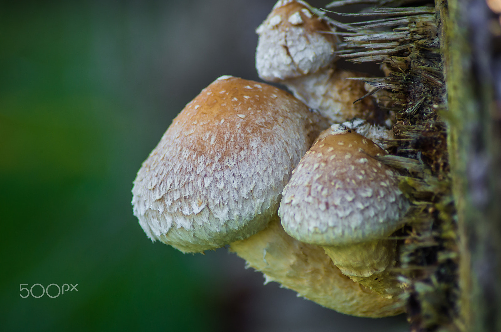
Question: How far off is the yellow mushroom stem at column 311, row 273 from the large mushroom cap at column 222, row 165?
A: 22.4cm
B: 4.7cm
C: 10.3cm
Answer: B

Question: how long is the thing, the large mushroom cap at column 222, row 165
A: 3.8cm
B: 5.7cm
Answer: B

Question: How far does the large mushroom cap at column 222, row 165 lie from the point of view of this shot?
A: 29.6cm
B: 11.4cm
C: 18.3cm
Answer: B

